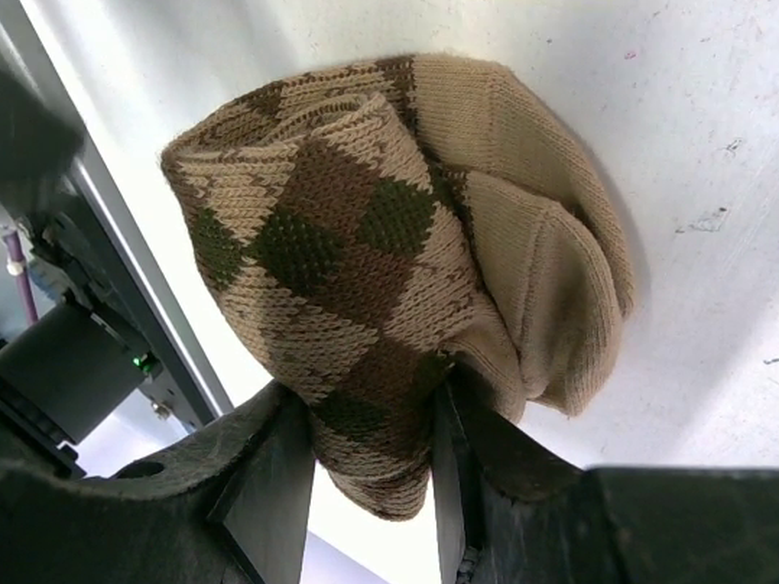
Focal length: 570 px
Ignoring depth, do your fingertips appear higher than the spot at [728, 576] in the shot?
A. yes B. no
A
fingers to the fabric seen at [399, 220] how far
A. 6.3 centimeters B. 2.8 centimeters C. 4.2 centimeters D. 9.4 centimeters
A
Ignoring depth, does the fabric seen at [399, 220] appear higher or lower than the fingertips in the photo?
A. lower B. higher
B
